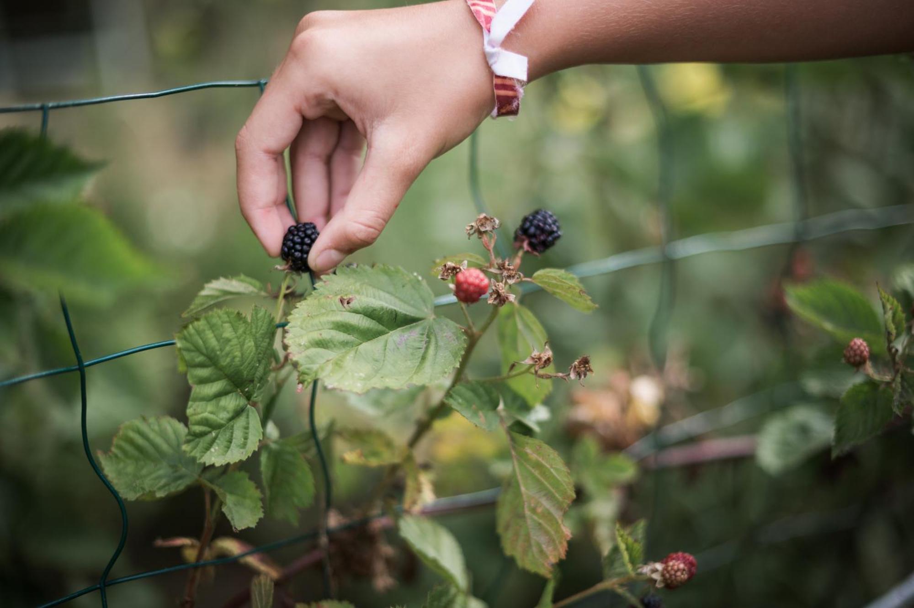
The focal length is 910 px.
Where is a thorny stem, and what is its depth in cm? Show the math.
Pixel: (435, 410)
Edges: (369, 509), (497, 308)
Span in pixels = sqrt((497 - 369)**2 + (509 - 308)**2) = 238 px
Physical span ~ 10.6 cm
Depth = focal length * physical span / span in pixels = 910 * 10.6 / 238 = 40.5 cm
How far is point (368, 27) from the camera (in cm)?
36.2
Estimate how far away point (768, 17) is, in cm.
39.8
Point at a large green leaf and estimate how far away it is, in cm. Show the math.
Pixel: (372, 331)
Edges: (288, 328), (465, 337)
Span in pixels = sqrt((465 - 288)**2 + (337 - 328)**2) = 177 px
Physical span ~ 6.6 cm
Depth = focal length * physical span / span in pixels = 910 * 6.6 / 177 = 33.9 cm
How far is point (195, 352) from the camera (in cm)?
33.1
